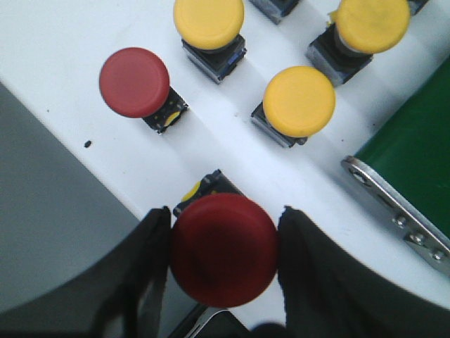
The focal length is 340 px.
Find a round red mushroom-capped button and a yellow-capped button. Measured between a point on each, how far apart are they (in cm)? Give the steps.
Round red mushroom-capped button: pixel (135, 86), depth ~ 18.7 cm
Yellow-capped button: pixel (208, 24), depth ~ 18.6 cm
Offset across the image ~ 5.1 cm
Depth offset = 18.7 - 18.6 = 0.1 cm
Total distance = sqrt(offset across the image**2 + depth offset**2) = sqrt(5.1**2 + 0.1**2) = 5.1 cm
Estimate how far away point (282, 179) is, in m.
0.26
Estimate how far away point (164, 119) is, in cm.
22.3
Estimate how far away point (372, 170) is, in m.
0.19
